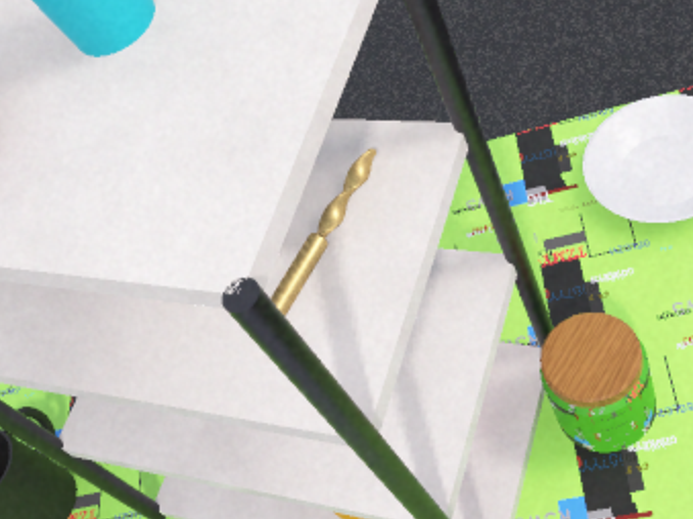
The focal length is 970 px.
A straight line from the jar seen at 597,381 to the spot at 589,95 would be 1616 mm long.
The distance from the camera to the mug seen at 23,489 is 876 mm.
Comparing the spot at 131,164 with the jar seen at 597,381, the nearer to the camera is the spot at 131,164.
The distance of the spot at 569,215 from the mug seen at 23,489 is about 560 mm.
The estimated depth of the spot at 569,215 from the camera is 919 mm.
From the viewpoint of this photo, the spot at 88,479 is 802 mm away.
